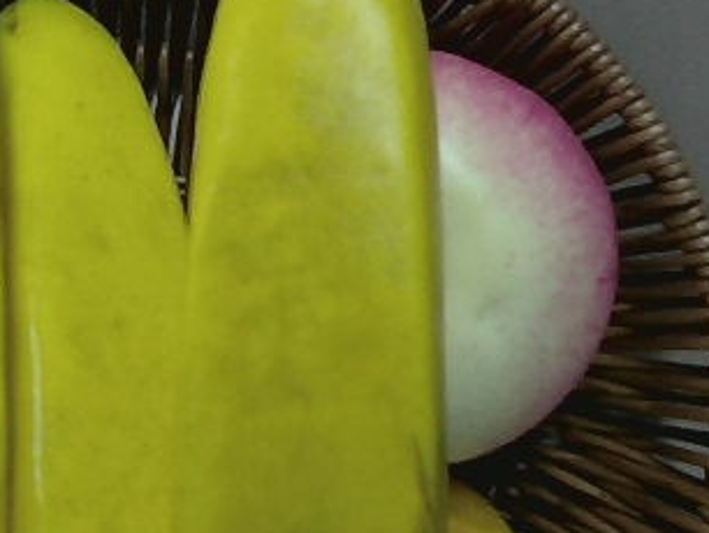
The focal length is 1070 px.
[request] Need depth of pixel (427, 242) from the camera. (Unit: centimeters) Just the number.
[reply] 15.0
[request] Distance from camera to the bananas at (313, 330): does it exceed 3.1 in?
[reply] yep
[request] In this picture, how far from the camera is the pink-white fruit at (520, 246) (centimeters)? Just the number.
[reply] 18.0
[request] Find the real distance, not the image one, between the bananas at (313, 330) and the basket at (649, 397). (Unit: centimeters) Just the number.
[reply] 11.8
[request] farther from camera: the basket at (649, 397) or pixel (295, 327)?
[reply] basket at (649, 397)
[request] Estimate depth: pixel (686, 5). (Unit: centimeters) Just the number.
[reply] 26.1
